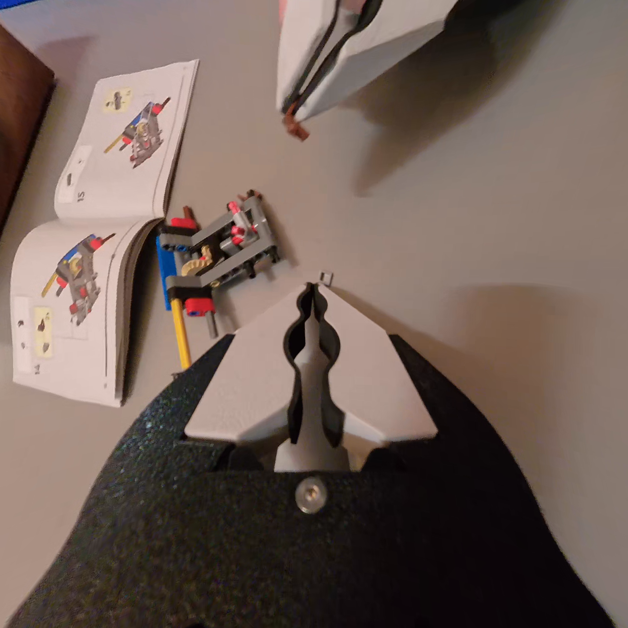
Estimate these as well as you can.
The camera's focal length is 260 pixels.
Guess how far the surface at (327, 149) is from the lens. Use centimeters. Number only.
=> 16.9
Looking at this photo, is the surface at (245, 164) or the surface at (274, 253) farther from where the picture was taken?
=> surface at (245, 164)
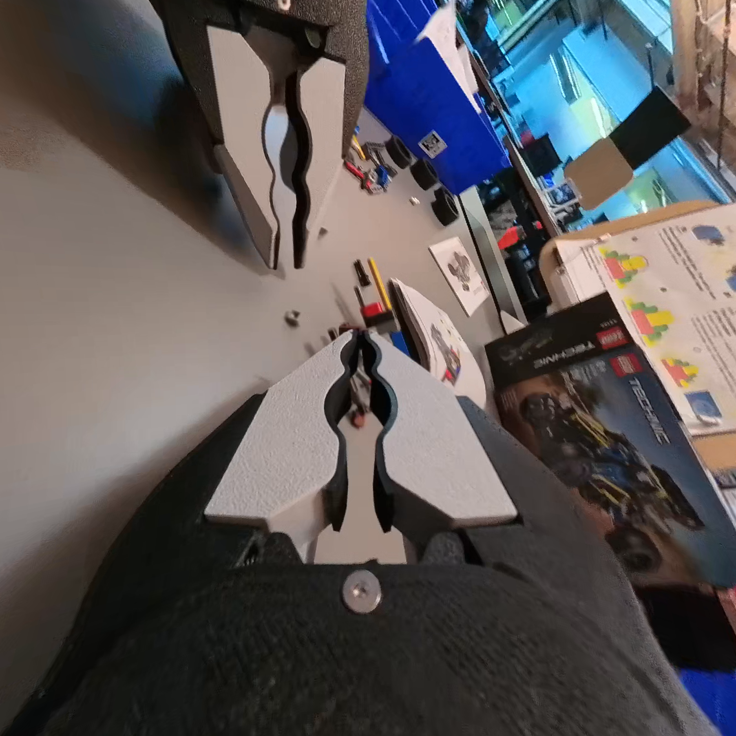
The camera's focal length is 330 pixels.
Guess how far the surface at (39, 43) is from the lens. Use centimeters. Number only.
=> 14.6
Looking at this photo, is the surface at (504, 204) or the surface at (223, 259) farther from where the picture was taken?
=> surface at (504, 204)
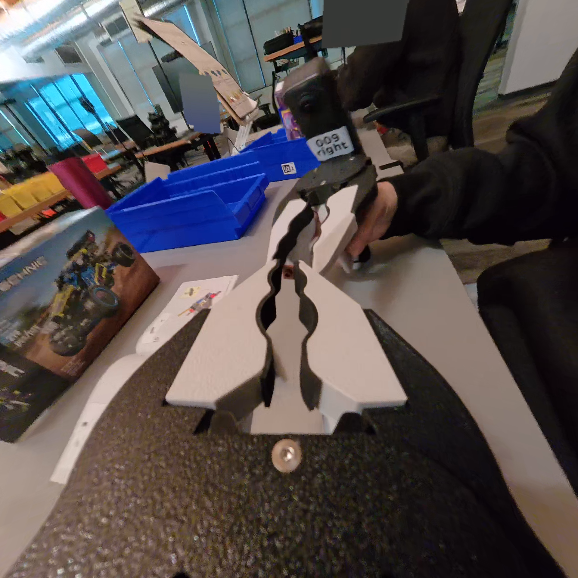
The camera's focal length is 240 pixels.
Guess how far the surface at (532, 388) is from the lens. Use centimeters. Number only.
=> 17.3
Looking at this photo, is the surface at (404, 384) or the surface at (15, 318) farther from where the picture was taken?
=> surface at (15, 318)
